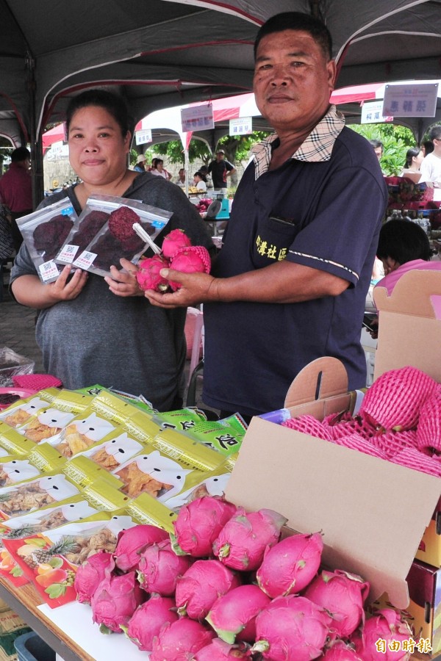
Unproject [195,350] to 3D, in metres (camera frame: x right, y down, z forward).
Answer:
(-0.16, 0.13, 4.03)

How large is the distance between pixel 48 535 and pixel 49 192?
19947mm

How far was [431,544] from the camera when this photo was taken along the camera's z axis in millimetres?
830

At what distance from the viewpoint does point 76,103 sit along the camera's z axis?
209cm

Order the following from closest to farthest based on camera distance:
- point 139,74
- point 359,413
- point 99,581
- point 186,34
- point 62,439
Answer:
point 99,581
point 359,413
point 62,439
point 186,34
point 139,74

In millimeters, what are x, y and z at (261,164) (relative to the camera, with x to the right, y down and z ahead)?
(128, -521, 1948)

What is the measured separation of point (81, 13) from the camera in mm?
5555

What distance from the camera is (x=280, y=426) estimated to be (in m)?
0.98

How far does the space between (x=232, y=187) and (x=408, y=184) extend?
11586 millimetres

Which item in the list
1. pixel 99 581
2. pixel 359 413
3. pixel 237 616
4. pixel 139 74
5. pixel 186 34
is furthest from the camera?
pixel 139 74

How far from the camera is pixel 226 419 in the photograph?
1695 mm

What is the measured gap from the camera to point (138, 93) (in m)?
10.3

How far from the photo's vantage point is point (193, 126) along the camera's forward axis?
35.2 ft

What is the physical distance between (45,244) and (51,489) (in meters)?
0.94

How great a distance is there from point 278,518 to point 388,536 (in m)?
0.15

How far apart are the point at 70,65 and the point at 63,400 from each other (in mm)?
5441

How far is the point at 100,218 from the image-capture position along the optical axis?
2.00 m

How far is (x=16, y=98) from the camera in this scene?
23.2 ft

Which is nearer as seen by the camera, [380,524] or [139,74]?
[380,524]

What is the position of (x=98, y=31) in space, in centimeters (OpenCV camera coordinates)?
(-115, -283, 587)

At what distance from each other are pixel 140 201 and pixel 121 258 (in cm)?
25

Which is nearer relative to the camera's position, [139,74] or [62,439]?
[62,439]

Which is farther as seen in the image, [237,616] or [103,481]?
[103,481]
